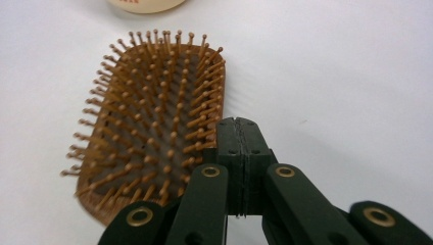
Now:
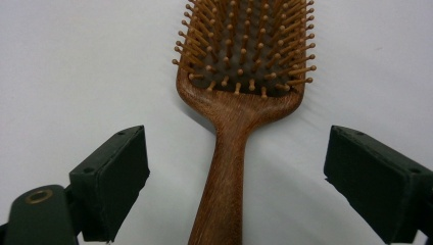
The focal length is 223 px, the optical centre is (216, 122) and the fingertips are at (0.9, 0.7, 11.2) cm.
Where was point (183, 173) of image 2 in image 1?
out of view
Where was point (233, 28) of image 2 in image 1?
[143, 117]
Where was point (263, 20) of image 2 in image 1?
[178, 108]
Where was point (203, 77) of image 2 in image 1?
[106, 185]
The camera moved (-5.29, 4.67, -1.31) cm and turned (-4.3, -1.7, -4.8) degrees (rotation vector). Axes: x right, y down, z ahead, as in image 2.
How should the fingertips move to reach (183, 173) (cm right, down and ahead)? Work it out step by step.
Same point in image 1: out of view, so can't triangulate
Estimated depth ≈ 13.8 cm
Right of the camera = (x - centre x) × depth / focal length = (183 - 216) × 13.8 / 223 = -2.0 cm
Down from the camera = (y - centre y) × depth / focal length = (173 - 122) × 13.8 / 223 = 3.2 cm
From the fingertips = (right, down, depth) - fingertips = (-2.0, 3.2, 13.8) - (0.9, 0.7, 11.2) = (-2.9, 2.5, 2.6) cm
Would the fingertips close on that exact spot? no
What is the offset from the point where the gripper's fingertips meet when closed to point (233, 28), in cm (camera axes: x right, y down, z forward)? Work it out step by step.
Same point in image 1: (143, 117)
Lens distortion: small
Without the rotation = (143, 117) rotated by (4.3, 1.7, 4.8) degrees = (151, 95)
Parallax in x = 151 - 233 = -82 px
Pixels from centre = 151 - 216 = -65 px
Depth = (focal length × move right - pixels from centre × move ahead) / parallax = (223 × (-5.29) - (-65) × (-1.31)) / (-82) = (-1179.67 - 85.15) / (-82) = -1264.82 / (-82) = 15.4 cm
Right of the camera = (x - centre x) × depth / focal length = (233 - 216) × 15.4 / 223 = 1.2 cm
Down from the camera = (y - centre y) × depth / focal length = (28 - 122) × 15.4 / 223 = -6.5 cm
From the fingertips = (right, down, depth) - fingertips = (1.2, -6.5, 15.4) - (0.9, 0.7, 11.2) = (0.3, -7.2, 4.2) cm
Would the fingertips close on that exact spot? no
